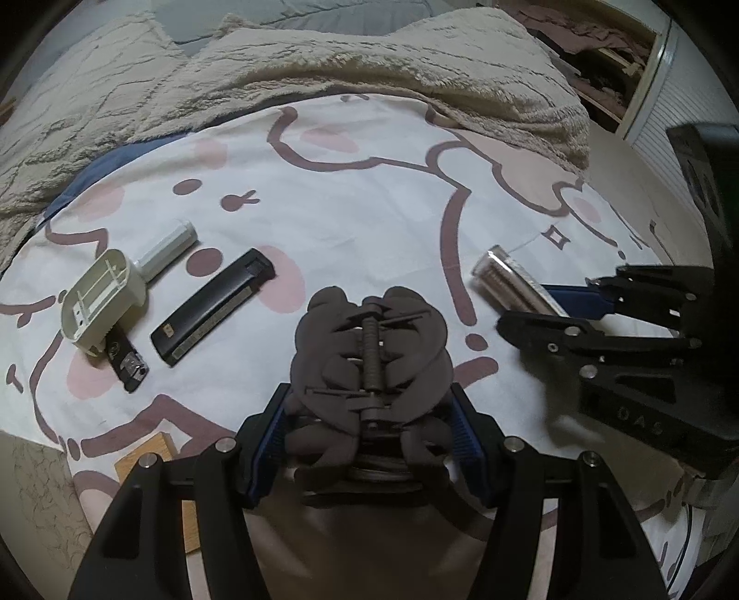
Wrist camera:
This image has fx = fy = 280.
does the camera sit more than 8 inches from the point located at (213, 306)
No.
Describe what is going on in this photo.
A gripper's dark jaws hold a dark brown claw-like clip with a spring above a white patterned sheet on a bed. A few small objects lie on the sheet to the left, and a second dark gripper on the right holds a clear, shiny item. A cream textured blanket is bunched up at the back.
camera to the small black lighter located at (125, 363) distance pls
4.3 inches.
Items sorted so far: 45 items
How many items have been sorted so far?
So far, 45 items have been sorted.
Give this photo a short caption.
Two grippers working over a bed
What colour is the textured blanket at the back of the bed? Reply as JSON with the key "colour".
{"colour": "cream"}
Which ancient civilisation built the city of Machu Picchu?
The Inca
